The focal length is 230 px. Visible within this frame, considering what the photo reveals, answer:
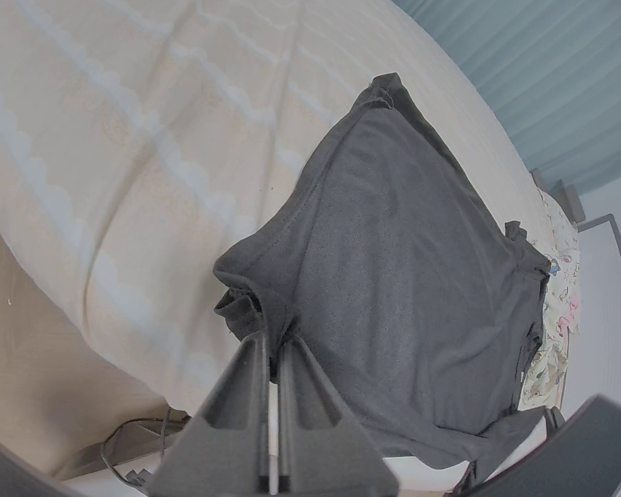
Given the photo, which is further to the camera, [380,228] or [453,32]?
[453,32]

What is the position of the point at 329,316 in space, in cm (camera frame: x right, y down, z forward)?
(1.2, 4.3, 15.0)

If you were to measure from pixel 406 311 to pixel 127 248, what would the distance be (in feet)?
0.674

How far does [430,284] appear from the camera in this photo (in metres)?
0.220

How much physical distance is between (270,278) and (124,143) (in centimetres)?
12.3

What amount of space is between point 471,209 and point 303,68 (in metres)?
0.295

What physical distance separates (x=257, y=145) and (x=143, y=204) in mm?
90

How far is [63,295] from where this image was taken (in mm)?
89

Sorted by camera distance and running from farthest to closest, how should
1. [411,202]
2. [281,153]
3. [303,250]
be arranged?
[411,202] → [281,153] → [303,250]

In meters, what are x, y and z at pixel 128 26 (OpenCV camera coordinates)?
(-0.157, -0.198, 0.110)

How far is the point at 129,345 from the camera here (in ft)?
0.341

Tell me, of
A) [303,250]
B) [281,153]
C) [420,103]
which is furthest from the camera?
[420,103]

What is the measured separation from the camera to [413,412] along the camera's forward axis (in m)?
0.178

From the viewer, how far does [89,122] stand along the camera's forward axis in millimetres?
93

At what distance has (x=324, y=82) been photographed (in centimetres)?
22.2

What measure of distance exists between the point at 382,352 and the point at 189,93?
0.784 ft

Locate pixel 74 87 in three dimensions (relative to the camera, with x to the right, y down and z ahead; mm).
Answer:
(-162, -109, 86)

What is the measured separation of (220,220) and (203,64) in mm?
138

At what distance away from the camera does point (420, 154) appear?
26.7cm

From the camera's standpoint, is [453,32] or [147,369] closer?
[147,369]

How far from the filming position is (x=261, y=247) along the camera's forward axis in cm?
13.5

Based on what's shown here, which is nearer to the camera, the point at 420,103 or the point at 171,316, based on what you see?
the point at 171,316

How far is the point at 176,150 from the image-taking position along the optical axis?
0.124 meters
